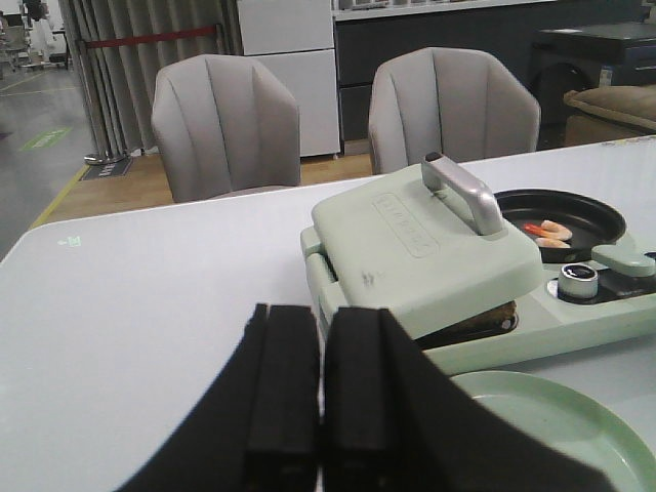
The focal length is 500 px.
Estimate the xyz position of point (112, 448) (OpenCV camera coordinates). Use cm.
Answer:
(-18.3, 19.0, 42.8)

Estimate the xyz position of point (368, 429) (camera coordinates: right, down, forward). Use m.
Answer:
(0.006, 0.033, 0.080)

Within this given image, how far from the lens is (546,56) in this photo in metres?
2.27

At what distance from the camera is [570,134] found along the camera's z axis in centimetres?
188.5

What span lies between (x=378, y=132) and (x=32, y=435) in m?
1.07

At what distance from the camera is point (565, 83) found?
2.15m

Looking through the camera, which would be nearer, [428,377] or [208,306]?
[428,377]

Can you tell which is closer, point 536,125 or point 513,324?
point 513,324

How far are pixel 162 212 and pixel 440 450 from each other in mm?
885

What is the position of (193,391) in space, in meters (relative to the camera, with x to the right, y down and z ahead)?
(-0.129, 0.160, 0.483)

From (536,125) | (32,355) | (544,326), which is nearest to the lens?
(544,326)

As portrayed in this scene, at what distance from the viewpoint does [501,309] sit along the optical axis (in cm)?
43.2

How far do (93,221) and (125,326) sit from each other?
1.191 feet

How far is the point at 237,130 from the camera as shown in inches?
69.09

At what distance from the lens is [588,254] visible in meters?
0.52

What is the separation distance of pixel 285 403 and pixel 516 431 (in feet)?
0.11

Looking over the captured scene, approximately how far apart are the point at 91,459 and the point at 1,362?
0.682 feet

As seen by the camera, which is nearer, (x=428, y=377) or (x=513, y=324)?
(x=428, y=377)

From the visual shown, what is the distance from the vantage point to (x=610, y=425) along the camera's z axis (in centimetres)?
38.7

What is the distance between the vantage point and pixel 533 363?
476 millimetres

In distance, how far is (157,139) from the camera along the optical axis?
1.57 meters

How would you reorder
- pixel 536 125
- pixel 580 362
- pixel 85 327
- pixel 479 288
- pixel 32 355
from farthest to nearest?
pixel 536 125 > pixel 85 327 > pixel 32 355 > pixel 580 362 > pixel 479 288

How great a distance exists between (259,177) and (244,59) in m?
0.41
